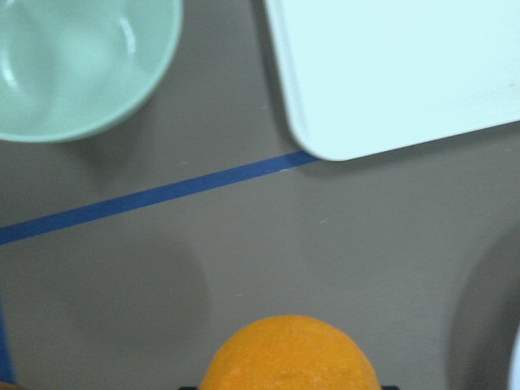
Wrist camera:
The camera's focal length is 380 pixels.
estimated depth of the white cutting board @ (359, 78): 27.5 centimetres
